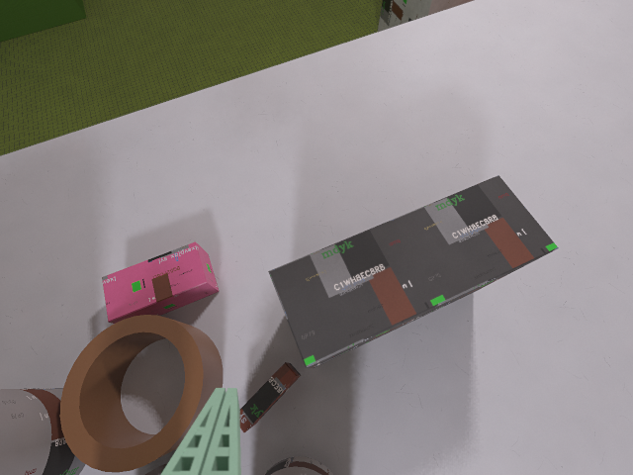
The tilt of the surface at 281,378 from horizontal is 0°.
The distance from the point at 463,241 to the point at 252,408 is 186 millimetres.
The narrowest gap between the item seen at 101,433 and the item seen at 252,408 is 24 millimetres.
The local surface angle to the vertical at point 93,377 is 0°.
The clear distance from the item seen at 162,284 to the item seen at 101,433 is 8 millimetres.
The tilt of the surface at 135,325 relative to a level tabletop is 0°.
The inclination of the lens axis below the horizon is 67°.
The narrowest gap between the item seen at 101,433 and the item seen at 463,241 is 73 millimetres.
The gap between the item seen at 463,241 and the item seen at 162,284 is 70 millimetres.
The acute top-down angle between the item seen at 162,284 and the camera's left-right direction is 23°.
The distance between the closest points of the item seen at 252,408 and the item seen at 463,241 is 12 millimetres.
